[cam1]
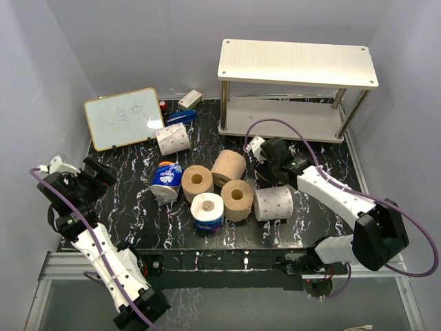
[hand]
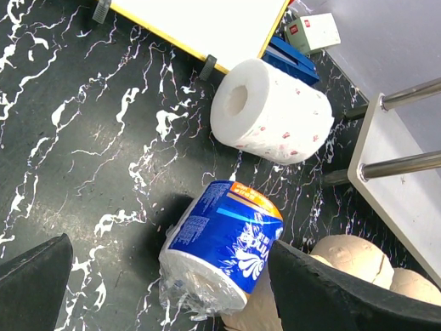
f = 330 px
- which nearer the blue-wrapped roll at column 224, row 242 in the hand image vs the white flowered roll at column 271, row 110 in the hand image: the blue-wrapped roll
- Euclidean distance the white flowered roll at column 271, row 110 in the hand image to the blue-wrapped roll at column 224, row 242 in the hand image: 16.3 centimetres
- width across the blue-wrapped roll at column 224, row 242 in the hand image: 10.2 centimetres
